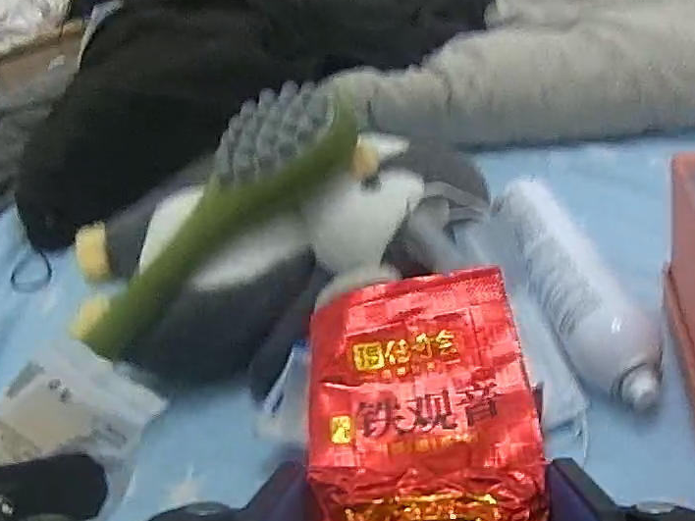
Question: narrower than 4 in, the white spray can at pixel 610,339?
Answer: yes

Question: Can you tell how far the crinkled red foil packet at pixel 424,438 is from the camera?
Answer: around 5.7 in

